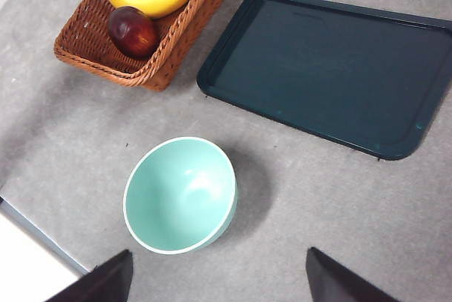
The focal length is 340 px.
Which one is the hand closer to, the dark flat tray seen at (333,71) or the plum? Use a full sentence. Of the plum and the dark flat tray, the fingertips are closer to the dark flat tray.
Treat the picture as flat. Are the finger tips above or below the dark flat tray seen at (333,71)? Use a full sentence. The finger tips appear below the dark flat tray seen at (333,71) in the picture.
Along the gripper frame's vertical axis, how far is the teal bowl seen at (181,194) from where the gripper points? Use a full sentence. The up/down move of the end effector in its own frame that lines it up with the teal bowl seen at (181,194) is 8.2 cm down.
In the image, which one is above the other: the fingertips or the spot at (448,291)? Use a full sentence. The fingertips appear above the spot at (448,291) in the image.
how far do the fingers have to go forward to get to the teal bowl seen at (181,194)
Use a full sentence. The approach-axis offset between the TCP and the teal bowl is 24.2 cm.
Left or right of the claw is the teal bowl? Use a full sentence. To bring the tool in line with the teal bowl, nudge it left.
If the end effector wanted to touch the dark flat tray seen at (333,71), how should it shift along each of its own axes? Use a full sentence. The TCP reaches the dark flat tray seen at (333,71) after a tool-frame translation of 12.6 cm to the right, 4.7 cm up and 28.7 cm forward.
